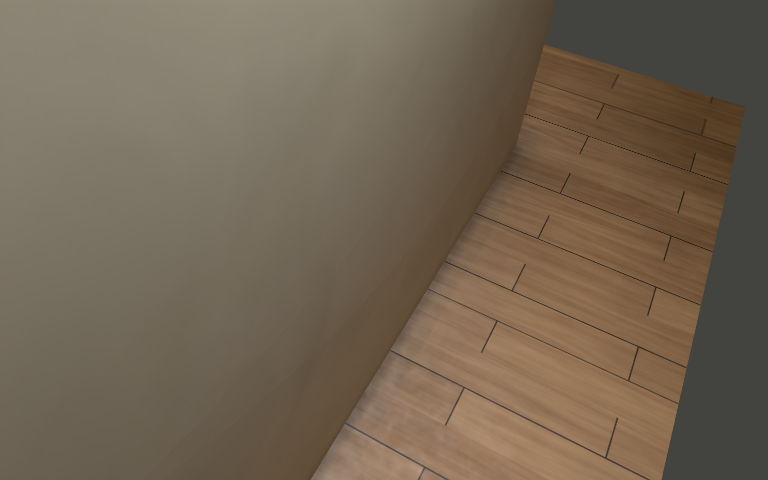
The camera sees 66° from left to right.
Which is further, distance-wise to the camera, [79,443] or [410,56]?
[410,56]

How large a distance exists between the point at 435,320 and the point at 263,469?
0.89 metres

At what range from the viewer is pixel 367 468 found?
1.65m

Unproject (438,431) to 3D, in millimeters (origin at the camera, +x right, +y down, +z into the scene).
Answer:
(160, 561, 1728)

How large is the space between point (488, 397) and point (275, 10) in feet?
4.75

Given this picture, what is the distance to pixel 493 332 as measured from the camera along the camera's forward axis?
1955 mm

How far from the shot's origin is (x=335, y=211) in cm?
101.0

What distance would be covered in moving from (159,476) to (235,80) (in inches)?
21.88

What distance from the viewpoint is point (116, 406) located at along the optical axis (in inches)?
25.93

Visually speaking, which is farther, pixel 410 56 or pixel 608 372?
pixel 608 372

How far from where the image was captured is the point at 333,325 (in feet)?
4.12

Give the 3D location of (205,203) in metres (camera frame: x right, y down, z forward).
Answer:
(-0.199, -0.041, 0.657)

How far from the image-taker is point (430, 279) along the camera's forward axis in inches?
80.05

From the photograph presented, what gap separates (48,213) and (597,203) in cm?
220.9

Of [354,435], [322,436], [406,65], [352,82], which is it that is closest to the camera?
[352,82]

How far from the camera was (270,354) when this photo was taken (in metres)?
1.00

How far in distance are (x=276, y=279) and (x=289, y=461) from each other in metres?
0.65

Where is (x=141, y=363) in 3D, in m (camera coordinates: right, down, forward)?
(-0.275, 0.140, 0.669)

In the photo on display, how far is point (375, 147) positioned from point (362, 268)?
318mm

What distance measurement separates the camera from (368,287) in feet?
4.53

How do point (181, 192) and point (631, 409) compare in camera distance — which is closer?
point (181, 192)

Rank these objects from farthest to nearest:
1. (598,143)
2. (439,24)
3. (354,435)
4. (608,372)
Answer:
(598,143)
(608,372)
(354,435)
(439,24)

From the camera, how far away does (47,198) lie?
0.46 metres
